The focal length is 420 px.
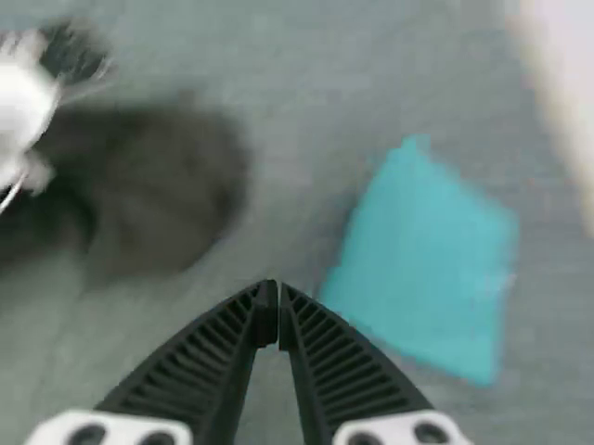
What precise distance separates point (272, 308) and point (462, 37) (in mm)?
476

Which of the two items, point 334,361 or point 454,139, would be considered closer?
point 334,361

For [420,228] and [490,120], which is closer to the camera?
[420,228]

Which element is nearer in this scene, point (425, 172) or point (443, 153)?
point (425, 172)

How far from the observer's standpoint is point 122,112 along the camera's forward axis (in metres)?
0.347

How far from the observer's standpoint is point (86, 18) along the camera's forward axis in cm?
36.7

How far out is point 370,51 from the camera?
44.2 cm

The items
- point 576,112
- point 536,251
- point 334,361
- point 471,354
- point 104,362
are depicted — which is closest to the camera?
point 334,361

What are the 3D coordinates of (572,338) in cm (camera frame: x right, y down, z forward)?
(25.2, 11.0, 39.7)

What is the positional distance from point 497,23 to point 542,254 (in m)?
0.290

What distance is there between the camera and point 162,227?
0.325 metres

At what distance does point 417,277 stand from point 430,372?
0.078m

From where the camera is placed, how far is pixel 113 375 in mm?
287

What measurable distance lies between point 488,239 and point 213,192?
0.250 metres

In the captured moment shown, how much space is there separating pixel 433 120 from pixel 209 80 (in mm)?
228

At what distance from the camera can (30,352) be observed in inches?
10.93

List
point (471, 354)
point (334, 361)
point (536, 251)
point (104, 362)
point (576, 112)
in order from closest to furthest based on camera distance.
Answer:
point (334, 361) < point (104, 362) < point (471, 354) < point (536, 251) < point (576, 112)

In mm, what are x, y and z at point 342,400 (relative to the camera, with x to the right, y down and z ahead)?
(7, 35, 83)

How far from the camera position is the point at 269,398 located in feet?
0.992

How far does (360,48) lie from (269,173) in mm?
183

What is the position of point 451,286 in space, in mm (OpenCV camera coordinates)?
(126, 55, 362)

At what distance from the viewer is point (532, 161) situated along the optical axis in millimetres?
451

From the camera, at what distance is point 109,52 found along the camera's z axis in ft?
1.188
